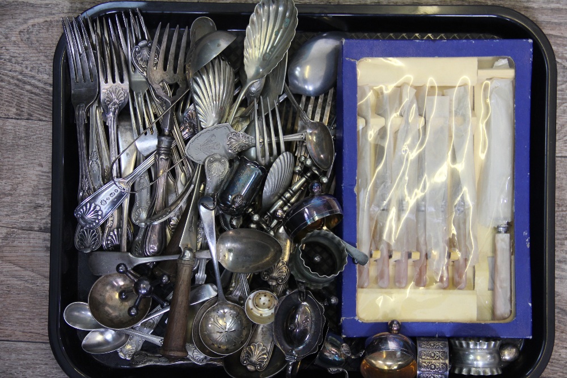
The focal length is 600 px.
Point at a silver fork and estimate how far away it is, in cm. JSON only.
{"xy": [81, 104], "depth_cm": 53.5}
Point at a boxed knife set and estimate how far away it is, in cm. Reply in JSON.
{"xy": [438, 185], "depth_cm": 51.5}
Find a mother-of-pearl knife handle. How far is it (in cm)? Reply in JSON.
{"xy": [502, 275], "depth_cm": 51.6}
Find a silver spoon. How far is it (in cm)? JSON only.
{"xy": [223, 313], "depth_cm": 52.7}
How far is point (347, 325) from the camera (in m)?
0.51
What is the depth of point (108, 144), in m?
0.55
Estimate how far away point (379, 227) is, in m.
0.52
